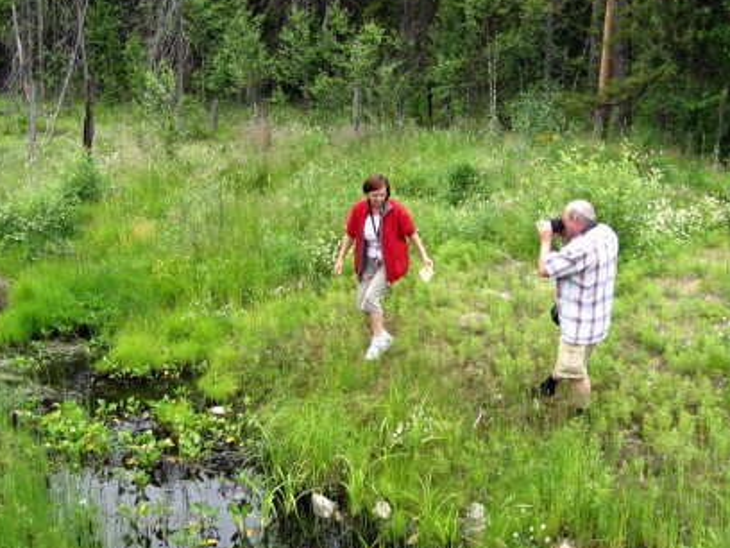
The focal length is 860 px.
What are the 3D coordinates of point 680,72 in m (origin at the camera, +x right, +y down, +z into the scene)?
(6.14, -3.91, 16.65)

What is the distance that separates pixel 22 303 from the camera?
1215cm

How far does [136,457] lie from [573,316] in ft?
13.9

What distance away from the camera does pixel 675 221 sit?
465 inches

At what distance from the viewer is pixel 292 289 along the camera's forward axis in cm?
1151

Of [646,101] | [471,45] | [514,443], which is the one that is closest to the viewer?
[514,443]

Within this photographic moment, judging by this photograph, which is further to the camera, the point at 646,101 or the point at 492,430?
the point at 646,101

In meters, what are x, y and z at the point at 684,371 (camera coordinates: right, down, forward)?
(3.14, 0.96, 8.29)

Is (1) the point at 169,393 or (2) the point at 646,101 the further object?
(2) the point at 646,101

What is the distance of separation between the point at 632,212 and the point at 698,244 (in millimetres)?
1064

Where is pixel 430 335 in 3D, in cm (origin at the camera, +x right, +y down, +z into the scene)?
(74, 70, 968)

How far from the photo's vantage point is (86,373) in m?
10.8

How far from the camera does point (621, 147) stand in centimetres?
1528

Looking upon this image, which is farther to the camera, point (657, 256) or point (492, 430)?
point (657, 256)

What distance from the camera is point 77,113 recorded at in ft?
116

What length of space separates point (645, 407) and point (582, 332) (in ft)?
3.84

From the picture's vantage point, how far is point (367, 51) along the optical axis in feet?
72.8

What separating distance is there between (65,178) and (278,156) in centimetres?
383

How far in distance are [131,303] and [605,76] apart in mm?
11156

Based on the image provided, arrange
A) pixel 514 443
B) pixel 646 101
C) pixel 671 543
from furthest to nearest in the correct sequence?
pixel 646 101 > pixel 514 443 > pixel 671 543

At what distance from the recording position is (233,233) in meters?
13.0

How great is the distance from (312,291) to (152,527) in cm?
475

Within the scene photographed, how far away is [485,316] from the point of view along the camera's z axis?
9709mm
